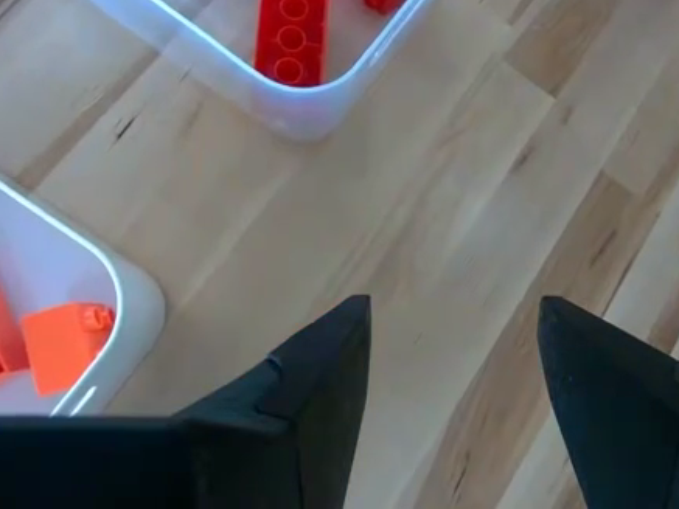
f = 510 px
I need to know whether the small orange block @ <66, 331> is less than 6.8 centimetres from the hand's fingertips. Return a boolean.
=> false
